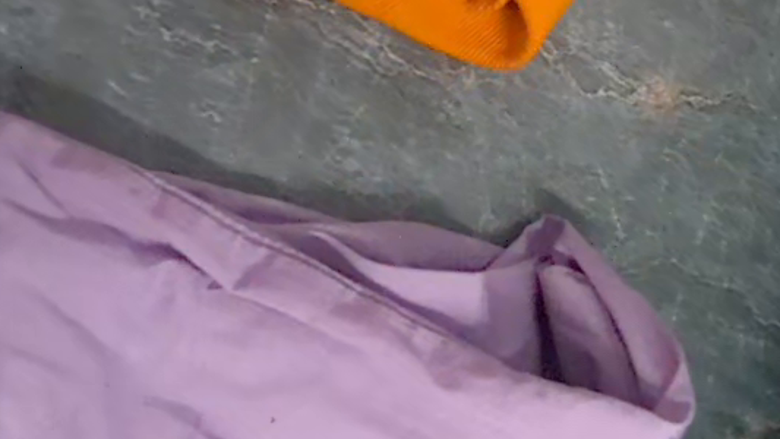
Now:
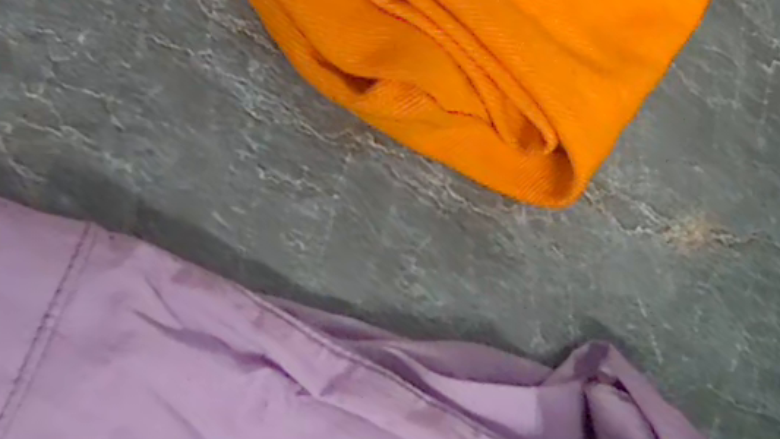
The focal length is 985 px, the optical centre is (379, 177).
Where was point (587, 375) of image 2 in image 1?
[540, 254]
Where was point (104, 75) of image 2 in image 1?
out of view
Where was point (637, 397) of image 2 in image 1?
[593, 278]
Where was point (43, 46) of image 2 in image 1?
out of view
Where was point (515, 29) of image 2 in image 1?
out of view
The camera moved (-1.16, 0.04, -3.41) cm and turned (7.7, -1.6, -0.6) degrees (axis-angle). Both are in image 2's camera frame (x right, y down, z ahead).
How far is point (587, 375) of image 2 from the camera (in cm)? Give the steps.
Match in image 1: (540, 254)
Lens distortion: small, but non-square pixels can throw off triangulation
Depth by eye ≈ 30.0 cm
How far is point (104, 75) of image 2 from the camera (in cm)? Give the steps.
Match in image 1: out of view, so can't triangulate
Depth by eye ≈ 25.3 cm
